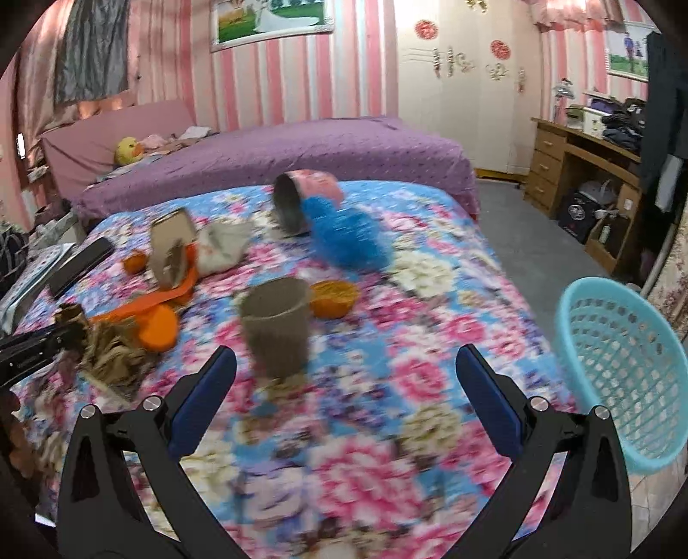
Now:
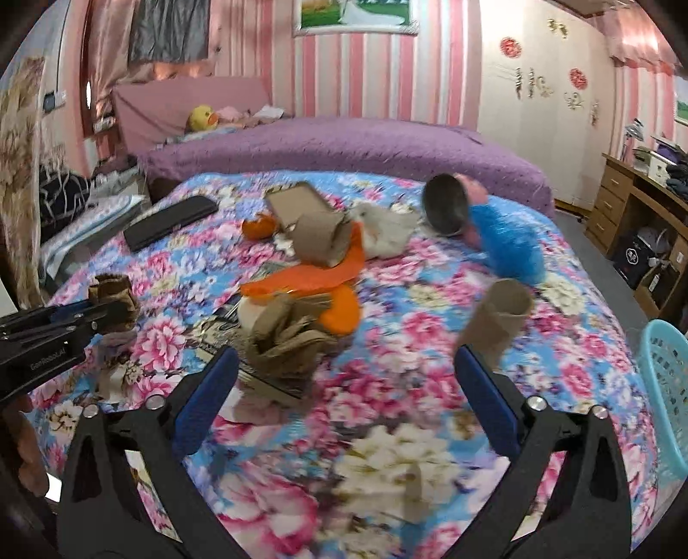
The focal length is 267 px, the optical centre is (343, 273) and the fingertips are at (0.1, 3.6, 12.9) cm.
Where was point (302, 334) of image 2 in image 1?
[111, 350]
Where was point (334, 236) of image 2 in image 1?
[175, 260]
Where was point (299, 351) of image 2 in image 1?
[112, 363]
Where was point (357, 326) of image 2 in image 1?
[179, 339]
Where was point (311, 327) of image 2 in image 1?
[121, 344]
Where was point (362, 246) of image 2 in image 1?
[196, 264]
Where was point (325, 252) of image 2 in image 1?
[165, 276]
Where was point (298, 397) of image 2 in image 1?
[130, 401]
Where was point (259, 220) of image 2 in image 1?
[132, 256]
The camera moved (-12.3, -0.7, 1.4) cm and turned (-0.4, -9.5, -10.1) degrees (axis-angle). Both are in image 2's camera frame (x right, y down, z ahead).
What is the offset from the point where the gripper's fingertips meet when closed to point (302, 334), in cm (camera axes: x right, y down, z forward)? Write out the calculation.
Same point in image 1: (111, 350)
Lens distortion: too large to triangulate
Depth ≈ 13.8 cm
Right of the camera = (x − centre x) × depth / focal length = (302 − 343) × 13.8 / 267 = -2.1 cm
Down from the camera = (y − centre y) × depth / focal length = (334 − 273) × 13.8 / 267 = 3.2 cm
From the fingertips = (right, down, depth) − fingertips = (-2.1, 3.2, 13.8) − (0.1, 3.6, 12.9) = (-2.2, -0.4, 0.9) cm
Between the fingers? maybe
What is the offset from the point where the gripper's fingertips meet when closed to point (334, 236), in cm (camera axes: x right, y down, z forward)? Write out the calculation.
Same point in image 1: (175, 260)
Lens distortion: too large to triangulate
Depth ≈ 24.0 cm
Right of the camera = (x − centre x) × depth / focal length = (334 − 343) × 24.0 / 267 = -0.8 cm
Down from the camera = (y − centre y) × depth / focal length = (236 − 273) × 24.0 / 267 = -3.3 cm
From the fingertips = (right, down, depth) − fingertips = (-0.8, -3.3, 24.0) − (0.1, 3.6, 12.9) = (-0.9, -6.9, 11.1) cm
Between the fingers? no
